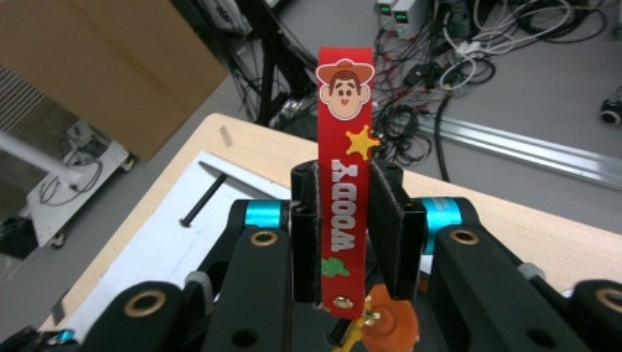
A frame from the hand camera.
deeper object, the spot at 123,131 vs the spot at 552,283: the spot at 123,131
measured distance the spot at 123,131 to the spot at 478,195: 1.826 m
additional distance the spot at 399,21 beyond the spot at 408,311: 1.216 m
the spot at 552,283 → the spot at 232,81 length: 1.930 m
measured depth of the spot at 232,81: 1.951 m
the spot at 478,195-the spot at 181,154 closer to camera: the spot at 478,195
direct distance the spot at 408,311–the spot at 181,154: 0.555 m
